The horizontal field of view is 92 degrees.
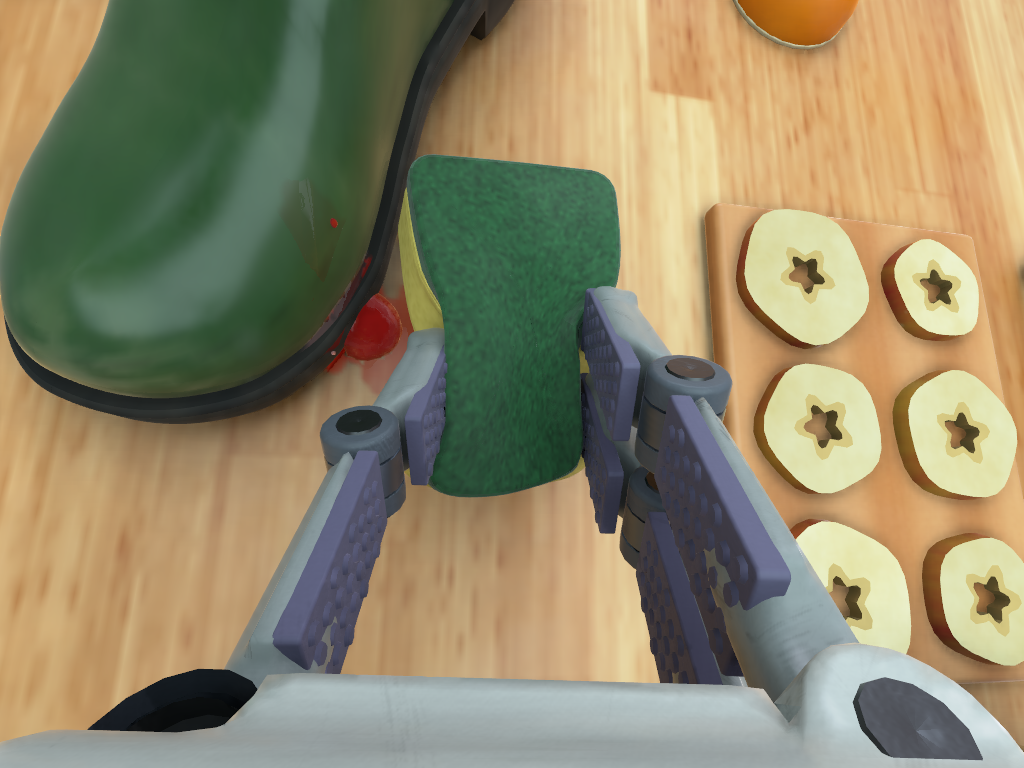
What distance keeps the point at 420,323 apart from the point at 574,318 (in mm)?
47

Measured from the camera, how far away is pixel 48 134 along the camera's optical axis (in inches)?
5.60

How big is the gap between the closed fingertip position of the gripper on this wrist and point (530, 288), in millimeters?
30

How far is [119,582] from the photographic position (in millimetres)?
162

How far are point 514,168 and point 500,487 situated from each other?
93 mm

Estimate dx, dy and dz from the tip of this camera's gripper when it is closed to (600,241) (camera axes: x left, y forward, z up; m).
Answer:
(-0.025, 0.018, 0.044)

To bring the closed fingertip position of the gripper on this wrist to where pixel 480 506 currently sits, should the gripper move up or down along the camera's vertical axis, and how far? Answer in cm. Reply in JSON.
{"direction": "down", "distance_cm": 4.5}

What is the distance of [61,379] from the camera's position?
0.478 feet

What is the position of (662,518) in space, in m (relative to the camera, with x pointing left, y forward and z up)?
(-0.029, 0.094, -0.026)

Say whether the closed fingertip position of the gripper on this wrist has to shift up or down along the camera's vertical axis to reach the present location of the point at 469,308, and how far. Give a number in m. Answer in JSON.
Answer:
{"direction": "up", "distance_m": 0.021}

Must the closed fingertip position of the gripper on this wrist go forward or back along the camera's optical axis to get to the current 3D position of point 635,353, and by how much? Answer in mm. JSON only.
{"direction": "back", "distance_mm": 29}

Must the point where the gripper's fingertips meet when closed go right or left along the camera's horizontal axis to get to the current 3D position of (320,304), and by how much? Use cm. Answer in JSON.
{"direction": "left", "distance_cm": 6.4}

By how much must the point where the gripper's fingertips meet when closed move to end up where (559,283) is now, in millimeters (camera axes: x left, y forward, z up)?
(-12, 13, 30)

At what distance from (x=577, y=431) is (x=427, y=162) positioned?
3.37 inches

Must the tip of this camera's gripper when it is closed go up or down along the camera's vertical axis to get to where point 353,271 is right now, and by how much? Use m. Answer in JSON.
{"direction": "up", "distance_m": 0.041}

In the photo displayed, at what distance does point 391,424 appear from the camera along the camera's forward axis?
9.6 centimetres

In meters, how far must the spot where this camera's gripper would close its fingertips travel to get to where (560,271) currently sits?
0.038

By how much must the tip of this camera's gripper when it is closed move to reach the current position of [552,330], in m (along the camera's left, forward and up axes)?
(-0.010, 0.009, 0.016)

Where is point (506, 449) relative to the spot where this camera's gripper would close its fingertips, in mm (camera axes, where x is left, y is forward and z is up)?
(3, 0, -16)

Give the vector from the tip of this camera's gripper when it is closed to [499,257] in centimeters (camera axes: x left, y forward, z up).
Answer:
(0.5, 0.8, 3.7)
